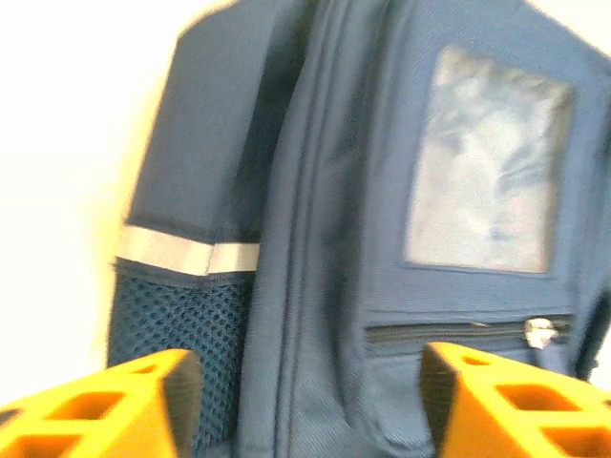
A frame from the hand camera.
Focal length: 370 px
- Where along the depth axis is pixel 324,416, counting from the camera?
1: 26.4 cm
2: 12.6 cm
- 2
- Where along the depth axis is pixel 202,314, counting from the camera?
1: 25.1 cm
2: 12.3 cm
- 2
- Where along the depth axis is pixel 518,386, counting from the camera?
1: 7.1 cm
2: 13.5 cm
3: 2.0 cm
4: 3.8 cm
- 1
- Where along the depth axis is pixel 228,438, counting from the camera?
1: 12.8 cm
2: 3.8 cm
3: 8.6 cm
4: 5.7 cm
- 1
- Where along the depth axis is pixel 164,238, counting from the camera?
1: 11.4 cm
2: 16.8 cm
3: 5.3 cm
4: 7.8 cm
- 1
